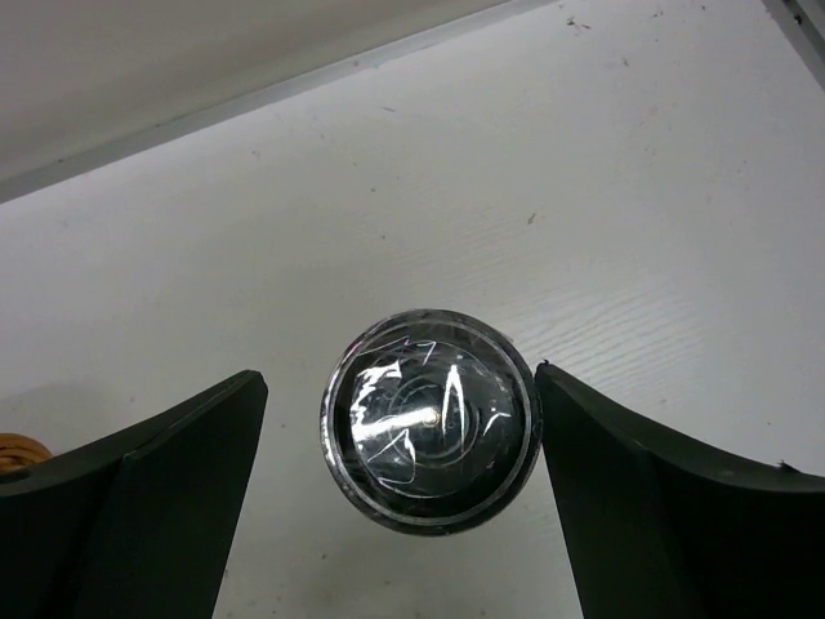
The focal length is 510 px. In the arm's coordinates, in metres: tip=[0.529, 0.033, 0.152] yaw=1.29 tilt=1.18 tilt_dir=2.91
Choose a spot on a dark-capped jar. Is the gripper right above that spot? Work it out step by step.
Dark-capped jar: at (428, 387)
Going straight down, the gripper lands at: (397, 379)
Gap right in the image ≈ 0.009 m
Gap up in the image ≈ -0.004 m
Image right, in the arm's axes = (cos(yaw), sin(yaw)) = (cos(1.29), sin(1.29)) = (0.277, 0.961)
Image up, in the arm's axes = (-sin(yaw), cos(yaw)) = (-0.961, 0.277)
Move = gap right × image right + gap up × image up = 0.009 × (0.277, 0.961) + (-0.004) × (-0.961, 0.277) = (0.006, 0.008) m
Target = tip + move = (0.529, 0.033) + (0.006, 0.008) = (0.535, 0.041) m
Length of the move = √(0.006² + 0.008²) = 0.010 m
Lined up (within 0.02 m)? 0.010 < 0.02, so yes
